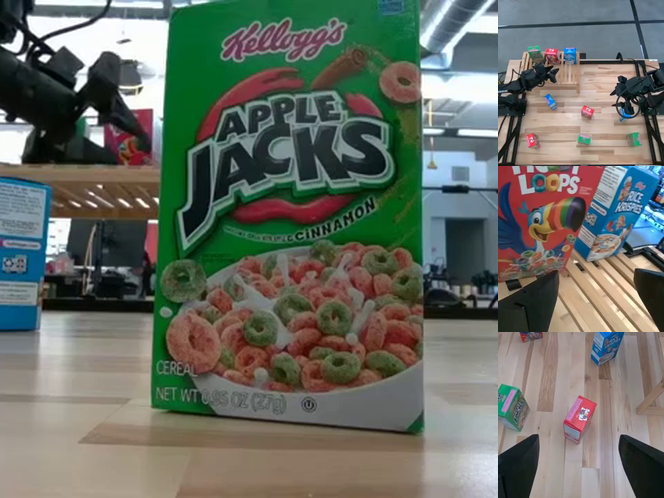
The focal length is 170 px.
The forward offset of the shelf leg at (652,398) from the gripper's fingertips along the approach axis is 11.2 inches.
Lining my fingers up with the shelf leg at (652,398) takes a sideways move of 7.8 inches right.
